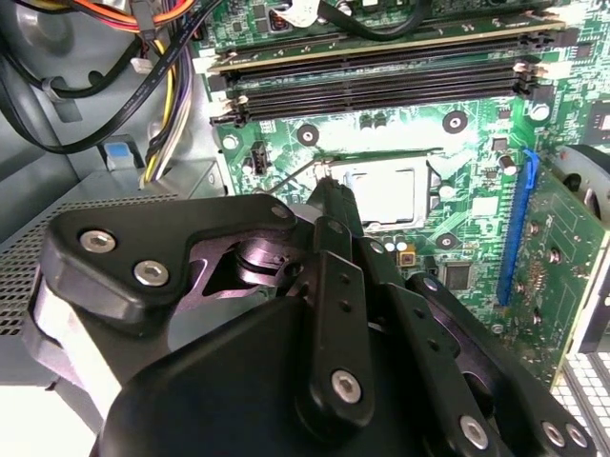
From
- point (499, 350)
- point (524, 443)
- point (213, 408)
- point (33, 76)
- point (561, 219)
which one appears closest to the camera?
point (213, 408)

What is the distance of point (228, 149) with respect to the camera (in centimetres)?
21.3

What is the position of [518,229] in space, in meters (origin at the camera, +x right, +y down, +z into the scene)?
(0.119, 0.002, 0.207)

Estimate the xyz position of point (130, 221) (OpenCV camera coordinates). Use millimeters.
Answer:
(-37, -1, 80)

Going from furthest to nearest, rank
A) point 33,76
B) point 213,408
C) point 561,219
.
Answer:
1. point 33,76
2. point 561,219
3. point 213,408

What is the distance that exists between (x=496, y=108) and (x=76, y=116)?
23.3 centimetres

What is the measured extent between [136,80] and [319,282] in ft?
0.588

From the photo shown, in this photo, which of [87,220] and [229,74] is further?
[229,74]

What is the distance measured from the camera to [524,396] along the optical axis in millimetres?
86

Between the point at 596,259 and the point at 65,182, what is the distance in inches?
11.18

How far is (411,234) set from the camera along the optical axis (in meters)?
0.231

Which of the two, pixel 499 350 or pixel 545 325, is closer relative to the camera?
pixel 499 350

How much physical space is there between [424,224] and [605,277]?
0.094 m

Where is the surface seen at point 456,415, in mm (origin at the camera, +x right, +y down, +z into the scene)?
(27, 34, 67)

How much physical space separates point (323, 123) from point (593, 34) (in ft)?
0.403

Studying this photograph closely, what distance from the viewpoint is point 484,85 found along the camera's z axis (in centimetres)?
17.2

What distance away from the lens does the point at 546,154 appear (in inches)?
7.55

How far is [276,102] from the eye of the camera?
0.622 ft

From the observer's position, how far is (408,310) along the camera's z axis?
0.094 meters

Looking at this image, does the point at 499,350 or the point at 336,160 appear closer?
the point at 499,350

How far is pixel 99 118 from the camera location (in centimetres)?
22.3

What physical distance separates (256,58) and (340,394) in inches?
5.41

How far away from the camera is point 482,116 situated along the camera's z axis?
185 millimetres
